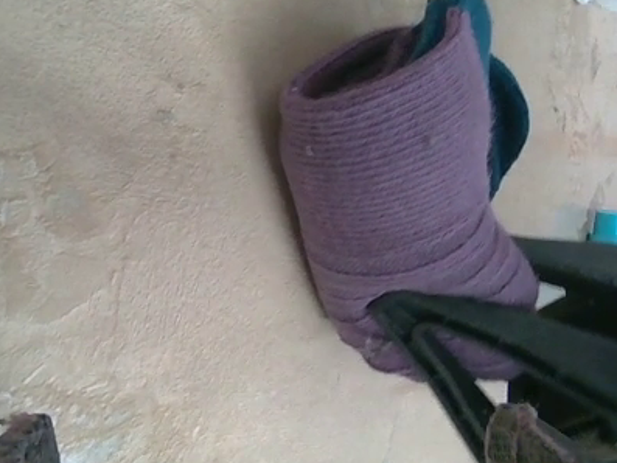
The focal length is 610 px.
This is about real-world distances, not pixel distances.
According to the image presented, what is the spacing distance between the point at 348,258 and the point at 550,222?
0.298 meters

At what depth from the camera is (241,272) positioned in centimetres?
15.4

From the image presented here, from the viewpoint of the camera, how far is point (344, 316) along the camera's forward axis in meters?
0.172

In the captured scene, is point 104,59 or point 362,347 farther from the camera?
point 362,347

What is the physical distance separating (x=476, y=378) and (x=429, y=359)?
21 millimetres

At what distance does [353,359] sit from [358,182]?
92 millimetres

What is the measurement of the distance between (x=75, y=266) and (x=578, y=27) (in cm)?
37.0

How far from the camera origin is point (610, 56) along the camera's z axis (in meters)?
0.478

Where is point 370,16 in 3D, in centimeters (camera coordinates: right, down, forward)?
(1.8, -6.5, 18.3)

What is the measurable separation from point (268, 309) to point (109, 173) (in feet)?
0.219

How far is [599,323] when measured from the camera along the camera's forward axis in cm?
18.2

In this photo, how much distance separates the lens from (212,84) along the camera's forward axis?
0.134m

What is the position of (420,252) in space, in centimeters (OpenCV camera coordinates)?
(2.7, 0.5, 14.9)

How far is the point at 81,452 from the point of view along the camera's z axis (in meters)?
0.120

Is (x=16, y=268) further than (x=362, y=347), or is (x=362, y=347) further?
(x=362, y=347)

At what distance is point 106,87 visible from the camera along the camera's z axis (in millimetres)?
111

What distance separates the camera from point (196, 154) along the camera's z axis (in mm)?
133

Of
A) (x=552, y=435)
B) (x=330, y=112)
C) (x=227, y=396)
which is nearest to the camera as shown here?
(x=552, y=435)

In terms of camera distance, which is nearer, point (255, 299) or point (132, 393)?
point (132, 393)

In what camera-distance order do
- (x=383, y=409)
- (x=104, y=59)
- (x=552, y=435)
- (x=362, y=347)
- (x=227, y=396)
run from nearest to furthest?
(x=552, y=435), (x=104, y=59), (x=227, y=396), (x=362, y=347), (x=383, y=409)

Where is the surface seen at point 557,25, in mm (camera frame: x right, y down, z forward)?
(138, -115, 346)

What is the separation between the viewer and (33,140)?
0.101 meters
